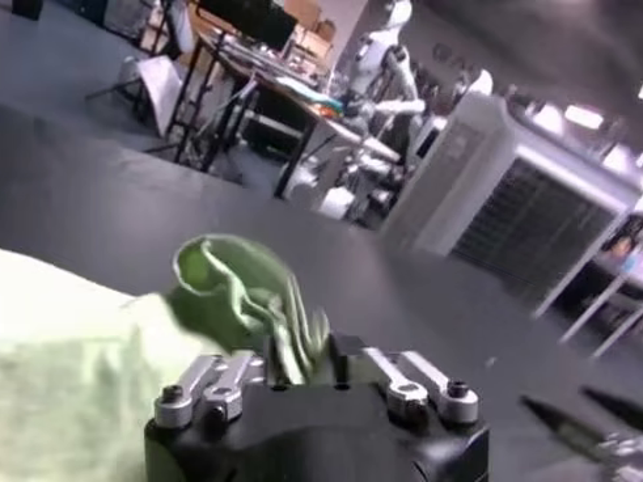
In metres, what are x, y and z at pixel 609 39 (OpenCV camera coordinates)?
(3.822, -2.676, 6.052)

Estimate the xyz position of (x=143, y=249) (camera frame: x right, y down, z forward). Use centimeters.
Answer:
(-16.4, 0.8, 38.3)

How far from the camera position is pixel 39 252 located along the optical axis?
1.020 ft

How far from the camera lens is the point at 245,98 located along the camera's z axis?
10.958 ft

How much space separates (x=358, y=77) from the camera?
285.3cm

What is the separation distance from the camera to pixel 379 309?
0.529 metres

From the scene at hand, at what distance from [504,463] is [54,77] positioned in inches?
140.19

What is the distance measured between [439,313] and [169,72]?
3.125 meters

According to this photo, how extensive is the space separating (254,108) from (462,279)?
358.9 centimetres

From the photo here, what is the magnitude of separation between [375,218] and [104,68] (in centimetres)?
277.1

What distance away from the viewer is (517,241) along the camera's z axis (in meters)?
1.441

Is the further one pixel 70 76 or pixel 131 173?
pixel 70 76

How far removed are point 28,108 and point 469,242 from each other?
8.110 ft

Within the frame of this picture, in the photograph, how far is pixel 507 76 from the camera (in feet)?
21.724

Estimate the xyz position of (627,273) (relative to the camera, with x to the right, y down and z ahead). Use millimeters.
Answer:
(2526, 266, 3764)

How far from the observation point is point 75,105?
2710 mm

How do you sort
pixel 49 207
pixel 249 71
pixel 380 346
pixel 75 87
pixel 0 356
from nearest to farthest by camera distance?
pixel 0 356 < pixel 49 207 < pixel 380 346 < pixel 249 71 < pixel 75 87

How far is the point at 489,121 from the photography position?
1.398 m

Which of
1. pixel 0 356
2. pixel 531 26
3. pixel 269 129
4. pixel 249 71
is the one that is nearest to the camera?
pixel 0 356

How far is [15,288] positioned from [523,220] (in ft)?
4.672

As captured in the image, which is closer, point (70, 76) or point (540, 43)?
point (70, 76)

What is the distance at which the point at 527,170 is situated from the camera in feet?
4.410

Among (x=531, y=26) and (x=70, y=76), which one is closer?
(x=70, y=76)
